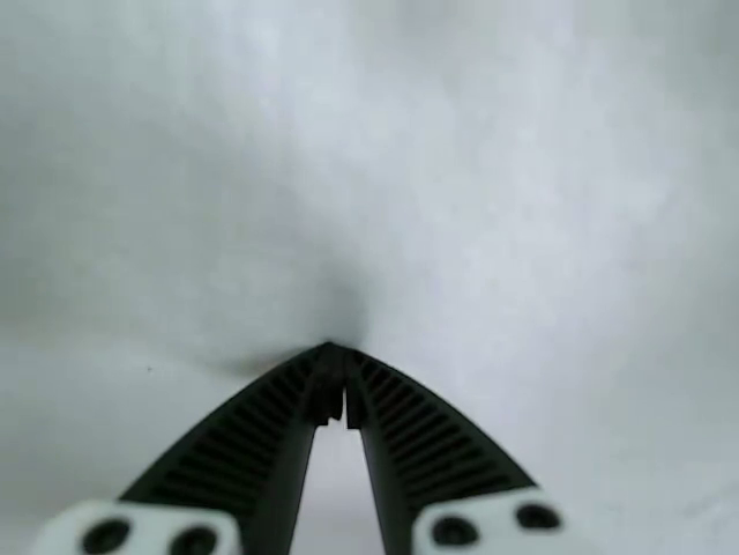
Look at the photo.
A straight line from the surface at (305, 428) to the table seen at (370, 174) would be 0.058 metres long.
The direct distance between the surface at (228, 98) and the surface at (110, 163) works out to 0.030 metres.
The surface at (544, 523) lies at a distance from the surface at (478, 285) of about 0.071 metres.
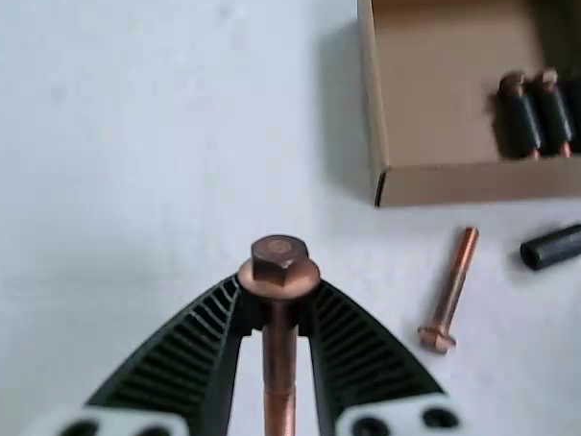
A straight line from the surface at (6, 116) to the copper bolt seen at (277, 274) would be 0.337 metres long.
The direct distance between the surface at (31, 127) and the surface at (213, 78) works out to 0.147 metres.
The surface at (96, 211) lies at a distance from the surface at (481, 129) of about 0.270 metres.
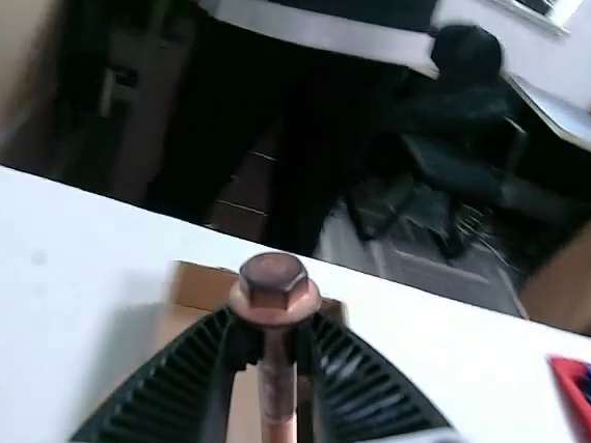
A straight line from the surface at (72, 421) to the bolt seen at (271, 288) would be 0.271 metres long.
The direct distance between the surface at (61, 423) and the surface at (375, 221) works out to 1.977 metres.
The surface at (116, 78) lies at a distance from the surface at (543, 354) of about 1.683 metres.
